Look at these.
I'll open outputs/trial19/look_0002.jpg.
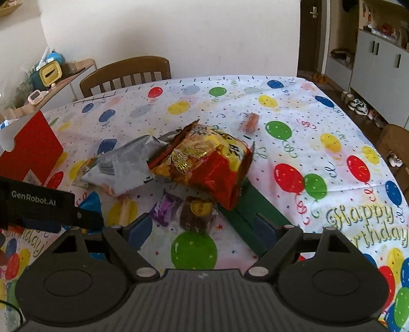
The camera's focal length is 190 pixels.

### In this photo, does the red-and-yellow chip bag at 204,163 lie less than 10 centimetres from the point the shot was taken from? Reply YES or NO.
NO

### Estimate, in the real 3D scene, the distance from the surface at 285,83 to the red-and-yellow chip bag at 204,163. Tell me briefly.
Approximately 35.9 centimetres.

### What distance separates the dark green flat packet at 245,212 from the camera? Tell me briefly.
Somewhere near 18.5 centimetres.

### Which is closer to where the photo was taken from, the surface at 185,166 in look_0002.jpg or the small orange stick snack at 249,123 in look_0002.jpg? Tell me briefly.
The surface at 185,166 in look_0002.jpg is the nearer one.

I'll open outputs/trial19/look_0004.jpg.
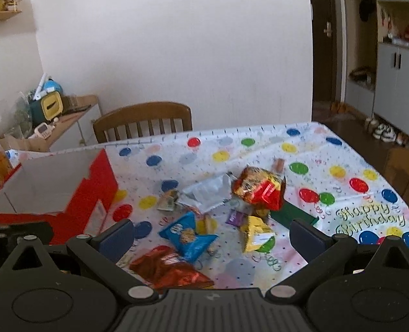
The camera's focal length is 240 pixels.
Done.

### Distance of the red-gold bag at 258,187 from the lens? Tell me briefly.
I'd say 39.7 centimetres.

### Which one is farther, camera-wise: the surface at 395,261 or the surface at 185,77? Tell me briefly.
I think the surface at 185,77.

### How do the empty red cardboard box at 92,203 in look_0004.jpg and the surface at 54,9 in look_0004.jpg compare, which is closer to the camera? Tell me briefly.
The empty red cardboard box at 92,203 in look_0004.jpg is closest.

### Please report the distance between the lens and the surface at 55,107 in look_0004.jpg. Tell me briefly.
Around 107.3 centimetres.

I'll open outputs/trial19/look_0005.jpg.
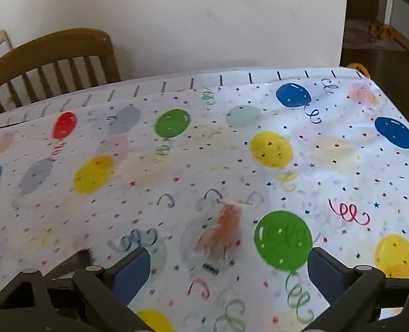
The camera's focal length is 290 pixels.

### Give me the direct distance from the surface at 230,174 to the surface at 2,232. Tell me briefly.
About 24.5 centimetres, straight-line.

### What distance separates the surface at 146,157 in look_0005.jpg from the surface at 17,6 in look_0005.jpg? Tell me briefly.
They're about 100.5 centimetres apart.

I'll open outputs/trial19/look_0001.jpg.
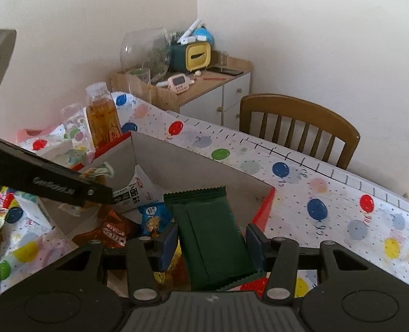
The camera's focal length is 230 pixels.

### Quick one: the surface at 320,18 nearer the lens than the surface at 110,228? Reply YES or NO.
NO

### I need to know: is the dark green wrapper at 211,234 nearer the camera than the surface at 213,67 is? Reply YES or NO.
YES

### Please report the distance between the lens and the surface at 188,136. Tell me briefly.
Estimated at 57.1 centimetres.

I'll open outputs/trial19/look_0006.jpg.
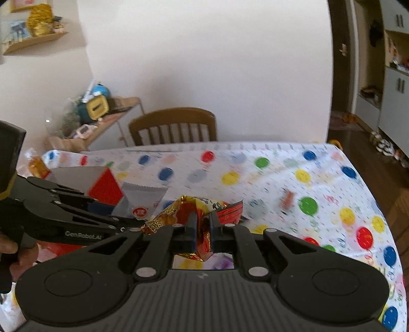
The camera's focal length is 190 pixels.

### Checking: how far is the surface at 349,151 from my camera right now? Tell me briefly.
The surface at 349,151 sits about 161.0 centimetres away.

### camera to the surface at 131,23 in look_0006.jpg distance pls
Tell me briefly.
The camera is 87.4 centimetres from the surface at 131,23 in look_0006.jpg.

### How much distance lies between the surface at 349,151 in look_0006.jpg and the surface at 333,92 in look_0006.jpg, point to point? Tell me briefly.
The distance is about 110.0 centimetres.

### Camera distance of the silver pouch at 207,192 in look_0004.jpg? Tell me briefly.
About 43.4 centimetres from the camera.

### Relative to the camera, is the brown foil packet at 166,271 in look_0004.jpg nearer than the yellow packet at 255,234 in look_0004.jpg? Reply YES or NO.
YES

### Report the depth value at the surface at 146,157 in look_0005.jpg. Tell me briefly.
The camera is 28.7 centimetres from the surface at 146,157 in look_0005.jpg.

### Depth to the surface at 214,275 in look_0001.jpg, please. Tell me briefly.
Approximately 11.4 centimetres.

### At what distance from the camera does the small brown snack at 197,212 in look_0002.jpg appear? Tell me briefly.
Looks like 17.6 centimetres.

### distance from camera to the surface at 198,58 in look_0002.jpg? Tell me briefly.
I'd say 97.5 centimetres.

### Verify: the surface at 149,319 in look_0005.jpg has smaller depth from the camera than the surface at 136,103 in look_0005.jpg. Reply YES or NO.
YES

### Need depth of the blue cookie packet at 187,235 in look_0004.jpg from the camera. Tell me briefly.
The camera is 35.2 centimetres from the blue cookie packet at 187,235 in look_0004.jpg.

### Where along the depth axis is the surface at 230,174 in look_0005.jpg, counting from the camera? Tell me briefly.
The surface at 230,174 in look_0005.jpg sits about 25.7 centimetres away.

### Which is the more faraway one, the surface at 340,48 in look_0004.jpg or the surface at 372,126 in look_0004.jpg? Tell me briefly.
That's the surface at 340,48 in look_0004.jpg.

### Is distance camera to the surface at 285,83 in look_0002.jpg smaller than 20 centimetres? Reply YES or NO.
NO

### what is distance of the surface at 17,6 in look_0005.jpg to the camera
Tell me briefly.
Its depth is about 79.5 centimetres.

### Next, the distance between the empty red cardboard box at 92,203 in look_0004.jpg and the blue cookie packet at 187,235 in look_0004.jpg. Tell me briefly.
Approximately 19.3 centimetres.

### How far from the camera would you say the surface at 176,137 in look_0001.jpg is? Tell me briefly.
Roughly 57.2 centimetres.

